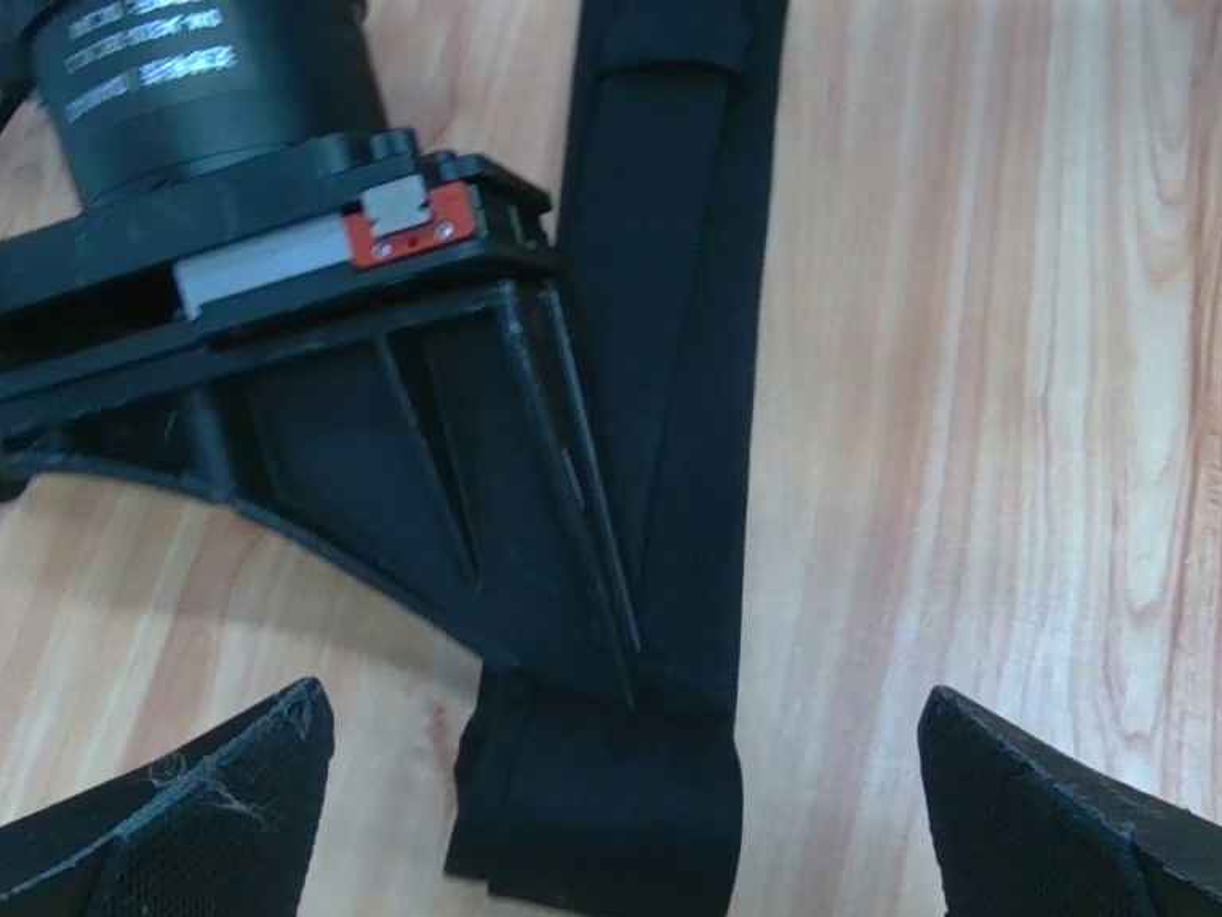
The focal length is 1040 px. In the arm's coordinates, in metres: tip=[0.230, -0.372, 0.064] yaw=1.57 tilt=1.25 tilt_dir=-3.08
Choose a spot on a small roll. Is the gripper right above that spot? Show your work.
Small roll: pixel (599, 821)
Where the gripper would land: (658, 767)
Offset right in the picture: about -0.010 m
Offset up in the picture: about -0.010 m
Picture right, in the arm's axes = (cos(yaw), sin(yaw)) = (cos(1.57), sin(1.57)) = (0.001, 1.000)
Picture up, in the arm's axes = (-sin(yaw), cos(yaw)) = (-1.000, 0.001)
Move = offset right * picture right + offset up * picture up = -0.010 * (0.001, 1.000) + (-0.010) * (-1.000, 0.001) = (0.010, -0.010) m
Target = tip + move = (0.230, -0.372) + (0.010, -0.010) = (0.240, -0.382) m
Length of the move = sqrt(0.010^2 + (-0.010)^2) = 0.014 m
Lined up (within 0.02 m)? 0.014 < 0.02, so yes
